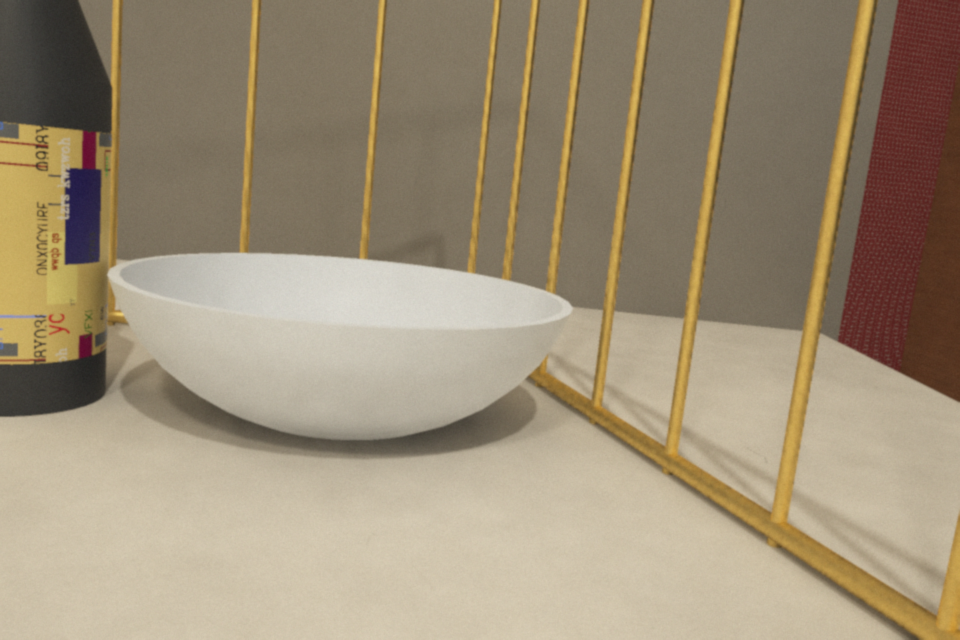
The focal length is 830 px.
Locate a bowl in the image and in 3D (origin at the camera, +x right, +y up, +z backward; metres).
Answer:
(331,357), at (-0.035, -0.009, -0.197)

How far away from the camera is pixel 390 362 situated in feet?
0.657

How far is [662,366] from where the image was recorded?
384 millimetres

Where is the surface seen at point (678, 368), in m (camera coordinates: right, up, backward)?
(0.056, -0.014, -0.232)

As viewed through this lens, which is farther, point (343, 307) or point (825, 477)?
point (343, 307)

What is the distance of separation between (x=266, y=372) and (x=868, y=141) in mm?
449

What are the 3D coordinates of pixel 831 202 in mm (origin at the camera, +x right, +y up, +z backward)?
(76, 26, -180)

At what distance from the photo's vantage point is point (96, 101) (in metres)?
0.232

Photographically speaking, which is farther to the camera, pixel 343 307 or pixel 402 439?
pixel 343 307

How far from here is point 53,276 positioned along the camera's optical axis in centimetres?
22.8

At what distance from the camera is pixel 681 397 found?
0.233 meters

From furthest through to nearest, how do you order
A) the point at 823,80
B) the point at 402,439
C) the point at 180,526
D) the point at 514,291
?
the point at 823,80 → the point at 514,291 → the point at 402,439 → the point at 180,526

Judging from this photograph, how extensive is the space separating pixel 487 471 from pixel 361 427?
0.118 feet

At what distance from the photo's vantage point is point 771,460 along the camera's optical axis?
26.0cm

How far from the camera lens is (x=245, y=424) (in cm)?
24.3

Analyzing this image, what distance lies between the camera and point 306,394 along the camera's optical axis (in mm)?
206

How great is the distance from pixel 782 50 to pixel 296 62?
11.87 inches

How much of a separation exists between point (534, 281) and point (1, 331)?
357mm
